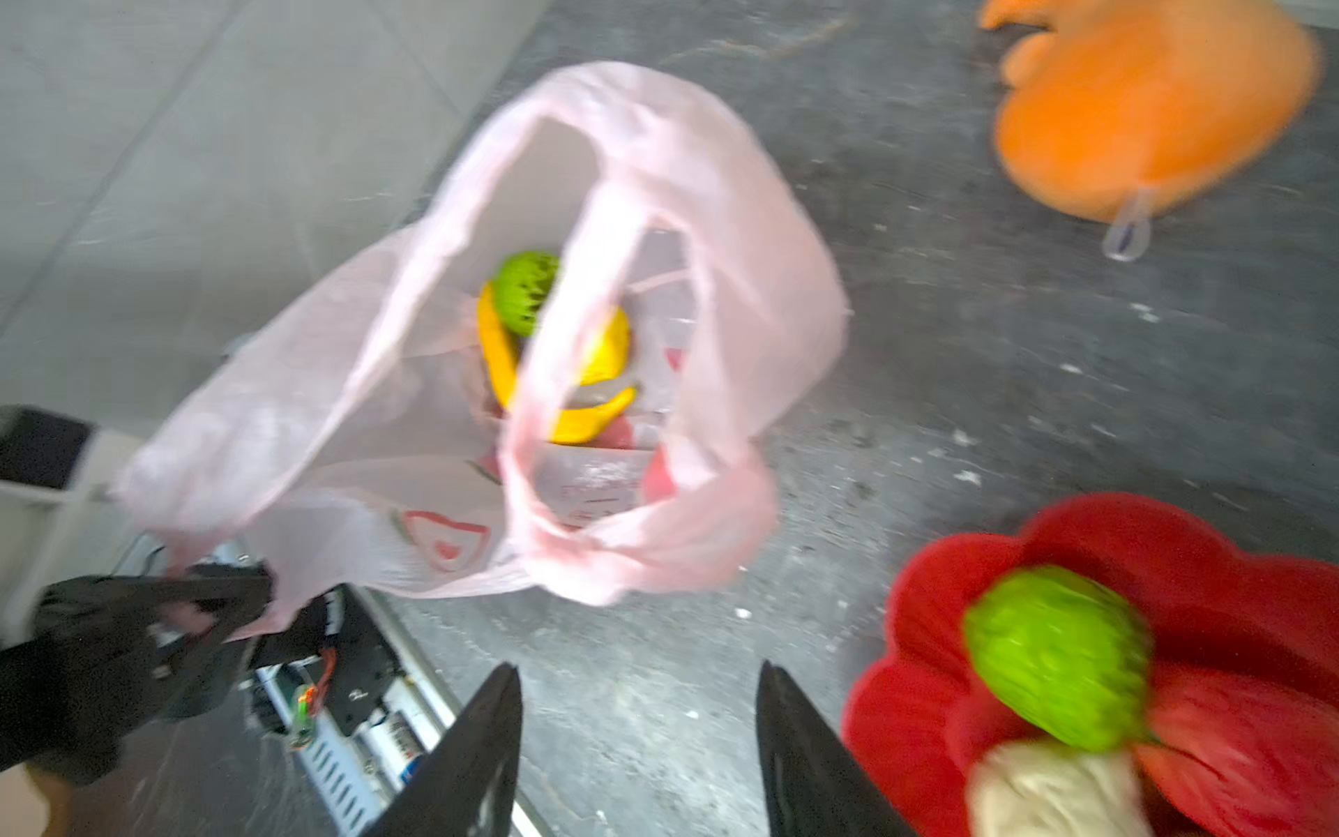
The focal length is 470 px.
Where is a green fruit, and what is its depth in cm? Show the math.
Position in the image: (1057, 637)
Edges: (1027, 720), (1108, 588)
Apparent span = √((1108 - 1027)² + (720 - 588)²) = 155 px
True span ≈ 7.0 cm
Distance = focal length · true span / apparent span = 470 · 7.0 / 155 = 21.2 cm
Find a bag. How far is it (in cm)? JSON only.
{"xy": [648, 207], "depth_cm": 13.8}
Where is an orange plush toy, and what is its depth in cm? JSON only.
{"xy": [1160, 91], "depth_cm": 23.9}
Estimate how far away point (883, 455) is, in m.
0.321
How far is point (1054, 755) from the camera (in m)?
0.221
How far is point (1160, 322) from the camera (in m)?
0.290
